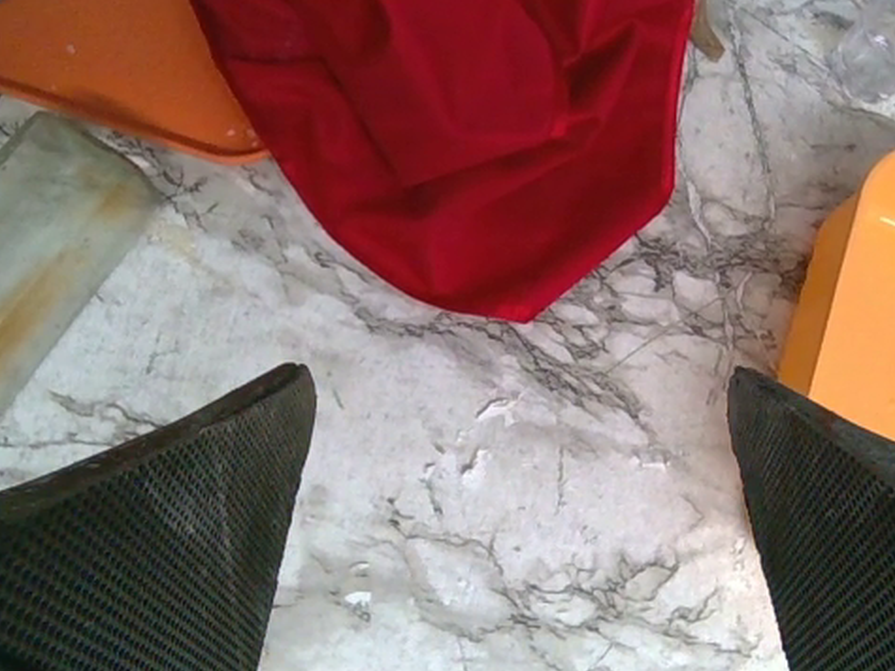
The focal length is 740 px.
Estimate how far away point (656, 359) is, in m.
0.395
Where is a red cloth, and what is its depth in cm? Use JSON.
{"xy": [447, 44], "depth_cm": 34.3}
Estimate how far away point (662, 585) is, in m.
0.363
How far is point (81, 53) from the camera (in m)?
0.378
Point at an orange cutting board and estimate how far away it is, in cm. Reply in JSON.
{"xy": [100, 44], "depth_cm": 38.1}
